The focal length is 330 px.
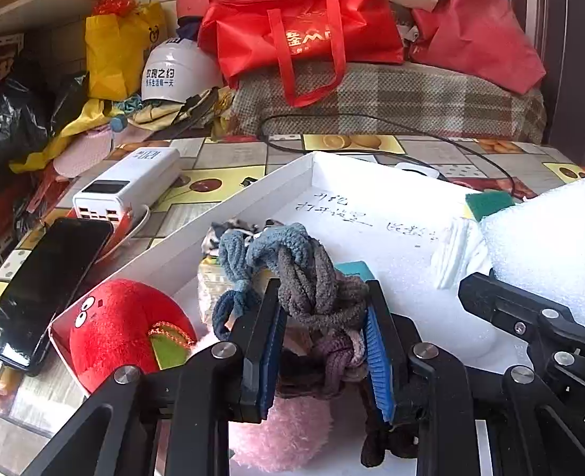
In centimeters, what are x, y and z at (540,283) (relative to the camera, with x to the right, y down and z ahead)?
(9.7, 2.0, 10.1)

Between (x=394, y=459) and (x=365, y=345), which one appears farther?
(x=394, y=459)

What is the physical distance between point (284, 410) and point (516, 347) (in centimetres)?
15.7

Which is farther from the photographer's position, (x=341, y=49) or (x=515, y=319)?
(x=341, y=49)

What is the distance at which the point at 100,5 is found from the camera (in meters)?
0.50

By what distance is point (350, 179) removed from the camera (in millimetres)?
333

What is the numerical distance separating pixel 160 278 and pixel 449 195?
10.08 inches

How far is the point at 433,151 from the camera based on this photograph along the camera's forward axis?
0.47 metres

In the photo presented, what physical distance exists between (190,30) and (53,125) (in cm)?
40.1

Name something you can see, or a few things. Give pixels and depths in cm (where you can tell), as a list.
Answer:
- red plush (120,332): 11.8 cm
- knotted grey-blue rope toy (311,284)
- white tray (397,219): 29.7 cm

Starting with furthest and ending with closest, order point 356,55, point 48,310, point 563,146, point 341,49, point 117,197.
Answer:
point 563,146, point 356,55, point 341,49, point 117,197, point 48,310

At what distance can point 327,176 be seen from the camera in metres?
0.35

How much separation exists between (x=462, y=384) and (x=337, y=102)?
61.9 centimetres

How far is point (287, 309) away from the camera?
0.321ft

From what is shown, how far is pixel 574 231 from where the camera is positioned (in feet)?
0.28

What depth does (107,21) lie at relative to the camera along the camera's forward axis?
513 millimetres

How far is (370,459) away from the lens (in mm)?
111

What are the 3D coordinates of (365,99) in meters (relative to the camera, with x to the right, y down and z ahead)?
(0.143, -0.276, 0.598)
